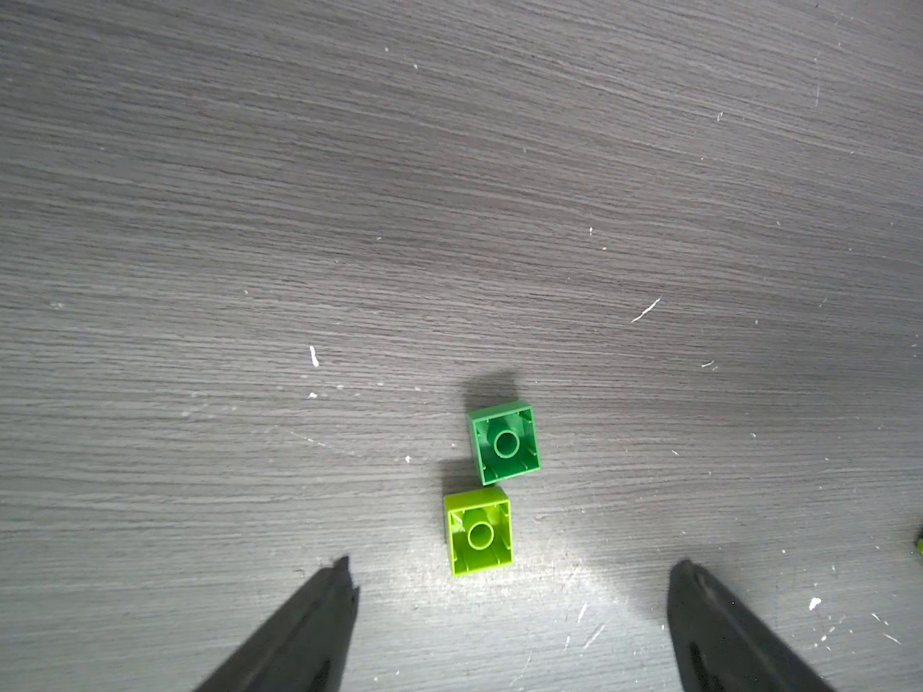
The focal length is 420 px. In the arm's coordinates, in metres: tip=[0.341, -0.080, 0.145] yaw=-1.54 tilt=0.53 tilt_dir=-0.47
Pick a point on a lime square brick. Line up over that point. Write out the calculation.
Lime square brick: at (478, 533)
Spot straight below the gripper: (435, 457)
Gap right in the picture ≈ 0.021 m
Gap up in the picture ≈ -0.035 m
Picture right, in the arm's axes = (cos(yaw), sin(yaw)) = (cos(-1.54), sin(-1.54)) = (0.031, -1.000)
Picture up, in the arm's axes = (-sin(yaw), cos(yaw)) = (1.000, 0.031)
Move = gap right × picture right + gap up × picture up = 0.021 × (0.031, -1.000) + (-0.035) × (1.000, 0.031) = (-0.034, -0.022) m
New position = tip + move = (0.341, -0.080) + (-0.034, -0.022) = (0.307, -0.102) m
Distance to move = √((-0.034)² + (-0.022)²) = 0.040 m
Lined up before the move (within 0.02 m)? 0.040 ≥ 0.02, so no
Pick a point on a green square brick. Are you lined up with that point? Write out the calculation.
Green square brick: at (504, 442)
Spot straight below the gripper: (435, 457)
Gap right in the picture ≈ 0.034 m
Gap up in the picture ≈ 0.008 m
Picture right, in the arm's axes = (cos(yaw), sin(yaw)) = (cos(-1.54), sin(-1.54)) = (0.031, -1.000)
Picture up, in the arm's axes = (-sin(yaw), cos(yaw)) = (1.000, 0.031)
Move = gap right × picture right + gap up × picture up = 0.034 × (0.031, -1.000) + 0.008 × (1.000, 0.031) = (0.009, -0.034) m
New position = tip + move = (0.341, -0.080) + (0.009, -0.034) = (0.350, -0.114) m
Distance to move = √(0.009² + (-0.034)²) = 0.035 m
Lined up (within 0.02 m)? 0.035 ≥ 0.02, so no
